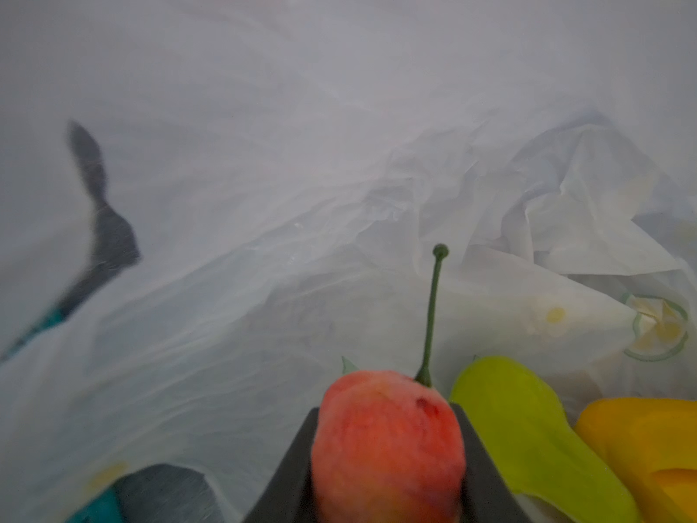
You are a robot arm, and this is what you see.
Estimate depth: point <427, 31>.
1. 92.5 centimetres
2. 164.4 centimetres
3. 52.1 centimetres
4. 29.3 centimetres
4.
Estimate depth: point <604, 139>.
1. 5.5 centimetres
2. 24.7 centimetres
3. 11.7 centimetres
2.
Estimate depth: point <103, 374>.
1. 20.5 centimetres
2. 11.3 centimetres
1.
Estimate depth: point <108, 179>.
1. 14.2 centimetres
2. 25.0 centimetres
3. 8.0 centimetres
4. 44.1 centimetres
2.
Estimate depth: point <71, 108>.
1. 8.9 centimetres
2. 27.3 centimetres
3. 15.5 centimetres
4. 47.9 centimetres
2.
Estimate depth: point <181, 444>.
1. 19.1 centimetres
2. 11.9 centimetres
1.
